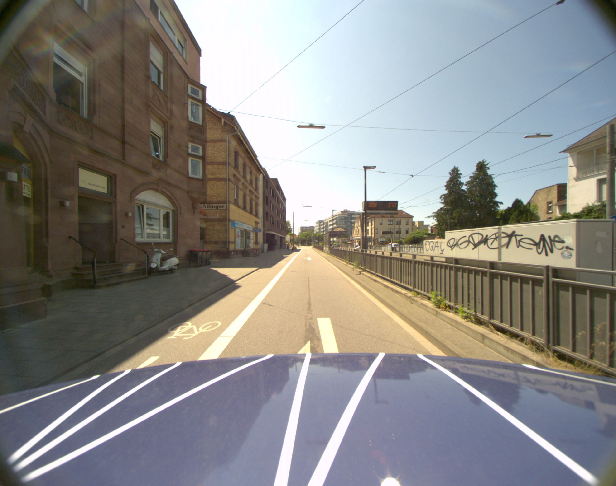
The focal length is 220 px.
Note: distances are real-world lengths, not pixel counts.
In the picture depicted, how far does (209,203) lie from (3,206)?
17228mm

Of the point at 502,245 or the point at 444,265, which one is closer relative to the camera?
the point at 502,245

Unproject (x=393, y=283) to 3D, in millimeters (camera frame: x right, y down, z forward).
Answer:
(2441, 1100, 6284)

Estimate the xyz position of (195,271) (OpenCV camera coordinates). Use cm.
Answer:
(-627, 145, 1191)

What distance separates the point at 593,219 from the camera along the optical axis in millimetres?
18427

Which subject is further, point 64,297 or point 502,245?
point 64,297

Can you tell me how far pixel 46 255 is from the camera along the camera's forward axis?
5919 mm

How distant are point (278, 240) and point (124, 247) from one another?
47.9m

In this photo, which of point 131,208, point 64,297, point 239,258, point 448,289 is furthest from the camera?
point 239,258

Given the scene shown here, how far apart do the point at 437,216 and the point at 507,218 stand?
10.3 meters

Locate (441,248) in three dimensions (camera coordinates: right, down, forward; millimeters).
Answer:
(2551, 64, 4155)

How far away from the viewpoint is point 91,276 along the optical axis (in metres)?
6.57

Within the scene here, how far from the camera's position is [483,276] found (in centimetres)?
308

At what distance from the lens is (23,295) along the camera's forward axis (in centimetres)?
389

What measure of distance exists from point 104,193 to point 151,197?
243cm

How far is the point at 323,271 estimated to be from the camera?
12.3 metres

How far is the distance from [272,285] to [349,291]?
10.4ft

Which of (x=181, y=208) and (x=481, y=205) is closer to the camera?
(x=181, y=208)

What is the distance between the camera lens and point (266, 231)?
4323cm

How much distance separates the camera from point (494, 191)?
125 ft

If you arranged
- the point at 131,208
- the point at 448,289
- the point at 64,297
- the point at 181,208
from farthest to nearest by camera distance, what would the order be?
the point at 181,208 > the point at 131,208 > the point at 64,297 > the point at 448,289

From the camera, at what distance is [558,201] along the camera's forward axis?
129 ft

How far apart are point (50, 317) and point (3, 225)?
2.05m
